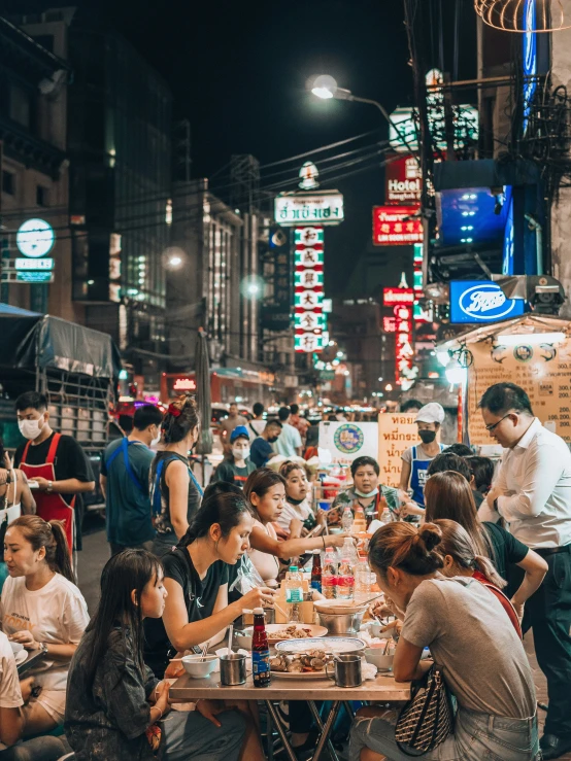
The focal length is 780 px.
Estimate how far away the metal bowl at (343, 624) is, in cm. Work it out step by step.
Endpoints: (319, 622), (362, 620)
True size ≈ 25.1 cm
Apparent size = √((362 - 319)² + (622 - 620)²) = 43 px
Distance from the camera = focal length × true size / apparent size = 780 × 25.1 / 43 = 455.3 cm
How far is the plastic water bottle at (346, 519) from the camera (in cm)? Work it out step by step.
Endpoints: (348, 506), (346, 533)
True size ≈ 25.8 cm
Apparent size = √((348 - 346)² + (533 - 506)²) = 27 px
Distance from the camera = focal length × true size / apparent size = 780 × 25.8 / 27 = 745.3 cm
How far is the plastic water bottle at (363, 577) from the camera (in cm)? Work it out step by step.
Endpoints: (362, 559), (362, 601)
True size ≈ 31.7 cm
Apparent size = 601 - 559 = 42 px
Distance from the camera = focal length × true size / apparent size = 780 × 31.7 / 42 = 588.7 cm
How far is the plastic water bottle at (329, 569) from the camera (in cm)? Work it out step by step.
Endpoints: (330, 546), (327, 598)
True size ≈ 37.7 cm
Apparent size = √((330 - 327)² + (598 - 546)²) = 52 px
Distance from the camera = focal length × true size / apparent size = 780 × 37.7 / 52 = 565.5 cm
